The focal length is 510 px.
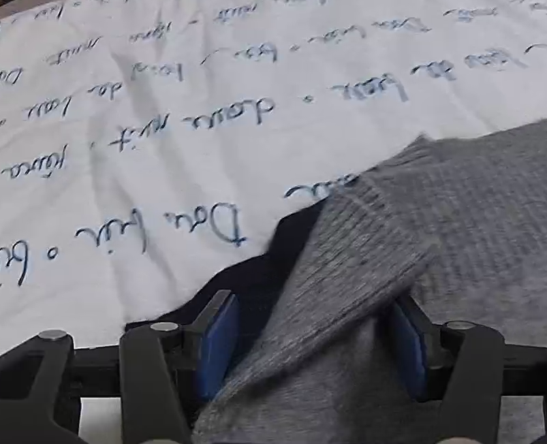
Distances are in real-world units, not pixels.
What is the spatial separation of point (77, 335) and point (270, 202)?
92 mm

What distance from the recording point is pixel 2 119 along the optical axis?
273mm

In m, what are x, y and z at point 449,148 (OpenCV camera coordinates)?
(0.075, -0.031, 0.207)

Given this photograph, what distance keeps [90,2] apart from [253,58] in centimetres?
17.5

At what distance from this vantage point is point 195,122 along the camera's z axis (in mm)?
246

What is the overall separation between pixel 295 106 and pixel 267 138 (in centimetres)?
2.7

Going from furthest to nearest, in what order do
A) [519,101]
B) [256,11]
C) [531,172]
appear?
[256,11] → [519,101] → [531,172]

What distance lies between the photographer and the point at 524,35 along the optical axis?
27.7 cm

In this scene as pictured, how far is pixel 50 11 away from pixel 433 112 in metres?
0.308

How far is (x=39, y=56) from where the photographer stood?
0.321 meters

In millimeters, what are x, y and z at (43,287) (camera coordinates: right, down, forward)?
(-90, 27, 184)

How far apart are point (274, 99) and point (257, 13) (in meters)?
0.108

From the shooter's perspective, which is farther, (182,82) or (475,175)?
(182,82)

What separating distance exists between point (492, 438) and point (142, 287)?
0.465ft

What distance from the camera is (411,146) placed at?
0.695 feet

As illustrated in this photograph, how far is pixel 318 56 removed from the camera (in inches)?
10.92

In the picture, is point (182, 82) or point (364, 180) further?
point (182, 82)

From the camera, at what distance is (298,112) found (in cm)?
24.2

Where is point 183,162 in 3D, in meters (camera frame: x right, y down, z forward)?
(-0.041, -0.026, 0.226)

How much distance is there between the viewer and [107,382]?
94 millimetres

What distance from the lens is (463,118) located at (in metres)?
0.225

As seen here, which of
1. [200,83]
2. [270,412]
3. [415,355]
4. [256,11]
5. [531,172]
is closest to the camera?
[415,355]

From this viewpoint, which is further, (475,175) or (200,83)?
(200,83)
